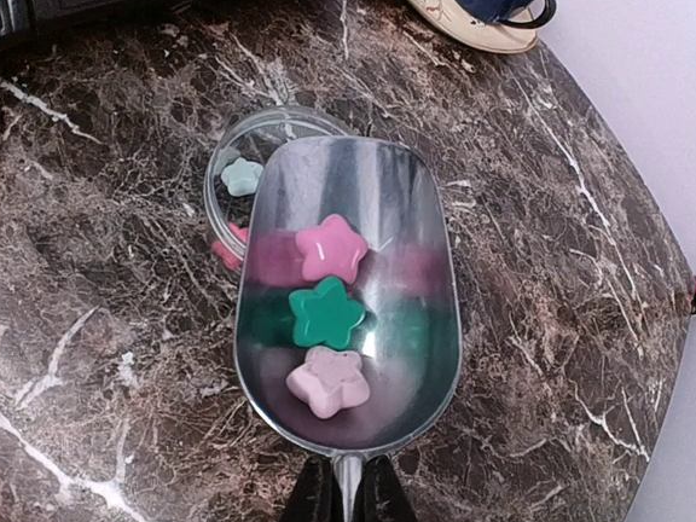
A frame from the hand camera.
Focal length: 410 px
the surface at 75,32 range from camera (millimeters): 211
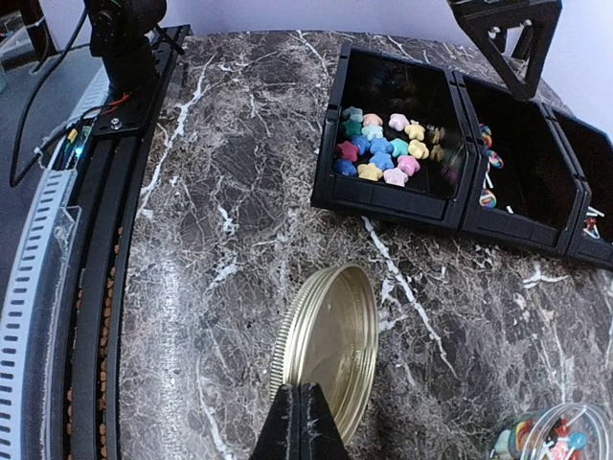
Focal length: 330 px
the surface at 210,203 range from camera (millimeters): 277
